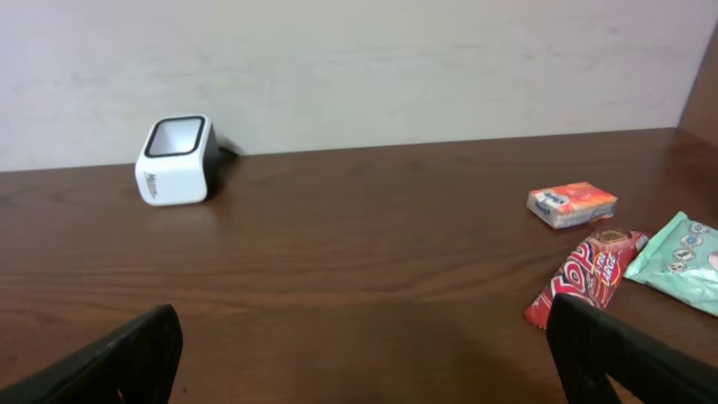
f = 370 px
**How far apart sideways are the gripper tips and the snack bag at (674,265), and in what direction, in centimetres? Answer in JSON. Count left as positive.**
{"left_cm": -27}

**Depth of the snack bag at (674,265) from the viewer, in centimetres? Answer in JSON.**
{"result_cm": 30}

